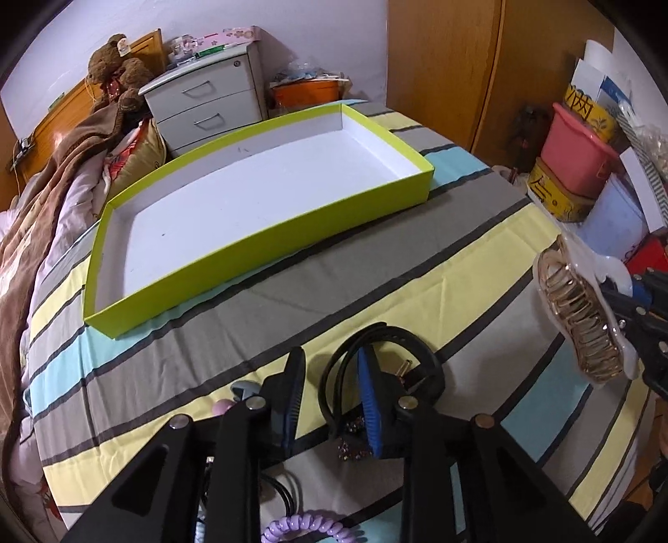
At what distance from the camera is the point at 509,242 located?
0.538ft

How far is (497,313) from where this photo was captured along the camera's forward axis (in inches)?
5.42

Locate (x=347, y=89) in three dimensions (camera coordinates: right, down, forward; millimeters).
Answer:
(78, -866, 874)

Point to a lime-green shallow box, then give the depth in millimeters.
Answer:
[267,234], 140 millimeters

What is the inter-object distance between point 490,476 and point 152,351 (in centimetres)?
18.7

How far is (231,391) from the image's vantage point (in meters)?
0.12

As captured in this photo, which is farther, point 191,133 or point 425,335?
point 191,133

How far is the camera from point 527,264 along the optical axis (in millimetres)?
153

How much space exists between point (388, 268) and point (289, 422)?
0.11 m

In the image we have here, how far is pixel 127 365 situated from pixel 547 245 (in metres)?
0.34

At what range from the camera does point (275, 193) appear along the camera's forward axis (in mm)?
199

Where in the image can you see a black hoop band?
[384,338]

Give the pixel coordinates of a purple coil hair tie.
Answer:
(301,531)

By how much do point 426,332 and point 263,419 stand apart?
10.1 centimetres

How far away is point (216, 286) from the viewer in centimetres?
15.8

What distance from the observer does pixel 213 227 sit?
0.607ft

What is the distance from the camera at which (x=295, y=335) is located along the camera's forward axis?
14.1 centimetres

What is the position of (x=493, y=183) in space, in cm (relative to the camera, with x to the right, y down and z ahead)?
(15.9, -10.2, 19.9)

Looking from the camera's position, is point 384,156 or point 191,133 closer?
point 384,156

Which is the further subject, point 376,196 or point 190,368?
point 376,196
